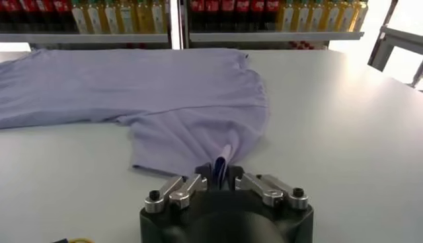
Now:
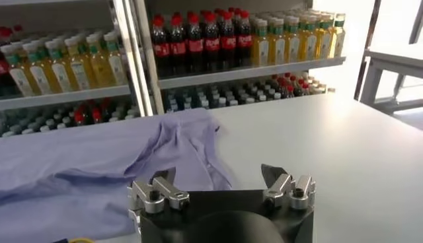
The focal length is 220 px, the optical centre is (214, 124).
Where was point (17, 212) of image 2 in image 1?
[119, 82]
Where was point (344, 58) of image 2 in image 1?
[362, 33]
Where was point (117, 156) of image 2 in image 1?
[172, 66]
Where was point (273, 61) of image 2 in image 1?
[295, 28]
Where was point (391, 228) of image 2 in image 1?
[334, 108]
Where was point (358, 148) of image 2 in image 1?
[335, 79]
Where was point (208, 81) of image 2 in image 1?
[234, 40]
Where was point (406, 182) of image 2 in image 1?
[356, 94]
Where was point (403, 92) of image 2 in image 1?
out of view
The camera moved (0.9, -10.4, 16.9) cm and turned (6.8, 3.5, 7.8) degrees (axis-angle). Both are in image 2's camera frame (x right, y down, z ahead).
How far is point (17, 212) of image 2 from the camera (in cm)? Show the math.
In image 1: (119, 82)
Lens distortion: small
Without the rotation = (119, 82) rotated by (-6.8, -3.5, -7.8) degrees = (101, 122)
Disparity in y = 122 - 212 = -90 px
Pixels from centre = 122 - 124 = -2 px
Depth = (focal length * move down - pixels from centre * move ahead) / disparity = (220 * (-10.4) - (-2) * 16.9) / (-90) = (-2288 - (-33.8)) / (-90) = -2254.2 / (-90) = 25.0 cm
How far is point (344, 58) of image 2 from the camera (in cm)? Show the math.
In image 1: (362, 33)
Lens distortion: small
Without the rotation = (362, 33) rotated by (-6.8, -3.5, -7.8) degrees = (327, 48)
Disparity in x = 327 - 344 = -17 px
Pixels from centre = 327 - 214 = 113 px
Depth = (focal length * move right - pixels from centre * move ahead) / disparity = (220 * 0.9 - 113 * 16.9) / (-17) = (198 - 1909.7) / (-17) = -1711.7 / (-17) = 100.7 cm
